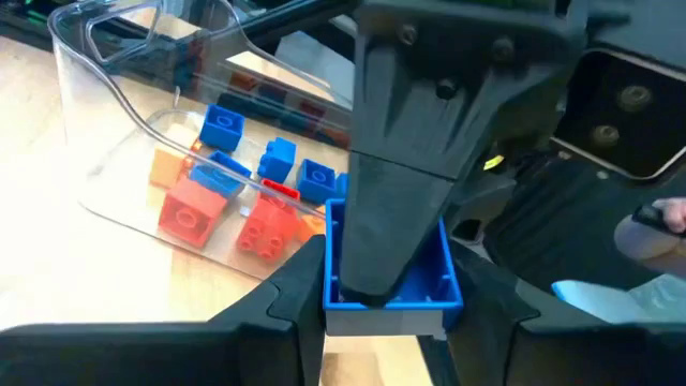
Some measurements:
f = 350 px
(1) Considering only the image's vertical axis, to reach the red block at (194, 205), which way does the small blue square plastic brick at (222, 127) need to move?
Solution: Down
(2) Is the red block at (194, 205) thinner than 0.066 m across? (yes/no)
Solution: Yes
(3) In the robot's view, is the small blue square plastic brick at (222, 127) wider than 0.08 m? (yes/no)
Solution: No
